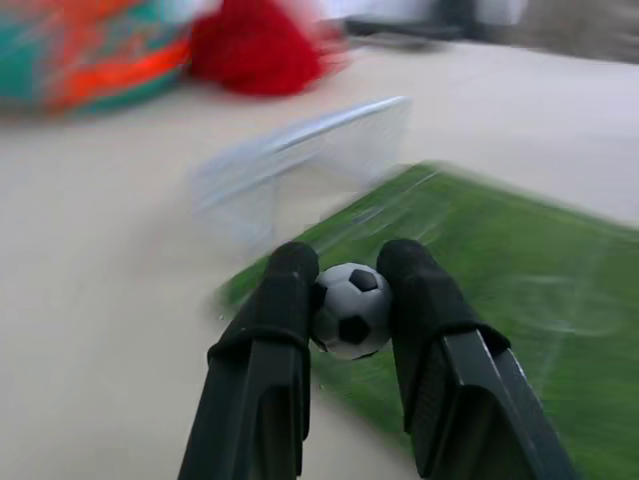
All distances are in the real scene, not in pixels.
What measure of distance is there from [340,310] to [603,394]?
114mm

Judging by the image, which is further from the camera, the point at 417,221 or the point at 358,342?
the point at 417,221

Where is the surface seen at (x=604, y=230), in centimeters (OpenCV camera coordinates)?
(16.4, -0.6, 22.4)

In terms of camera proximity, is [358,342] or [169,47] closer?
[358,342]

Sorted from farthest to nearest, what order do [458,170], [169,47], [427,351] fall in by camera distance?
[169,47] → [458,170] → [427,351]

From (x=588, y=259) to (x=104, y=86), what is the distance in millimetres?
405

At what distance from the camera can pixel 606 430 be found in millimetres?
123

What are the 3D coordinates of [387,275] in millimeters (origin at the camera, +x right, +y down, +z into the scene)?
(15, 8, 89)

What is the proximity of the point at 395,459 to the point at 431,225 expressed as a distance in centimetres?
13.9

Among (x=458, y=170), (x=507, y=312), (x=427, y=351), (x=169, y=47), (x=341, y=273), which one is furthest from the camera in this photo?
(x=169, y=47)

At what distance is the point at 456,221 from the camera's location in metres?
0.229

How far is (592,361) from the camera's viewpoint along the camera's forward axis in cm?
14.6

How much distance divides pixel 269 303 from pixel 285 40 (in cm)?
40.3

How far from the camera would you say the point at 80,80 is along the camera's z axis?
35.1 centimetres

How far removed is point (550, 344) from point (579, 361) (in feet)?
0.035

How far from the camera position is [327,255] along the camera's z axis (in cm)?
19.7

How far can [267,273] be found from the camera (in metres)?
0.081

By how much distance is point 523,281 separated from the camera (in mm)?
184

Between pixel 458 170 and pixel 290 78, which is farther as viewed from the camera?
pixel 290 78

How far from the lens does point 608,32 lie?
0.825 meters

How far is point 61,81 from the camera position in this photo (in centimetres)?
34.6

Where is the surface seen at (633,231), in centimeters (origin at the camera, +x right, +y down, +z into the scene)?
(18.1, -0.6, 22.4)

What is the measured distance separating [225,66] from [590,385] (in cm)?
42.0
